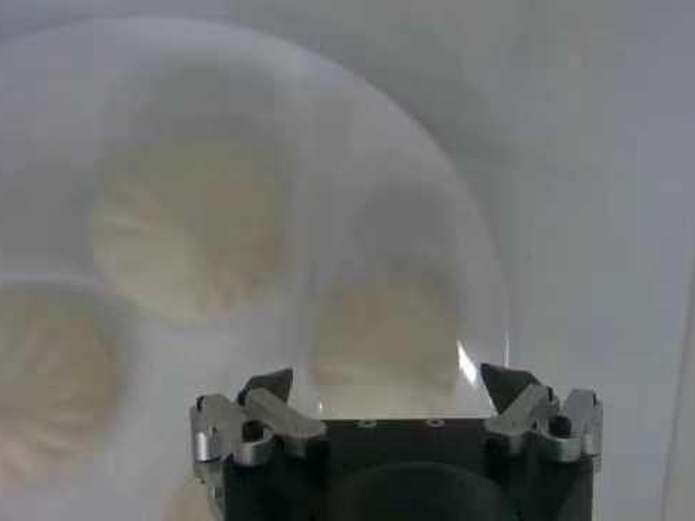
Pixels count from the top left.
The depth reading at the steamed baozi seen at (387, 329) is 24.8 centimetres.
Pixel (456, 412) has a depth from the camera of 25.1 centimetres.
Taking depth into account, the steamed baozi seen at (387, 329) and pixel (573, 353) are 14.1 centimetres apart.
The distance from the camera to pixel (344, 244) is 24.0 centimetres.
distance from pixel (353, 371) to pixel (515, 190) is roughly 14.7 centimetres
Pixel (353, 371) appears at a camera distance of 24.7 centimetres.
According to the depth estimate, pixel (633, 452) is 32.4 centimetres from the camera.
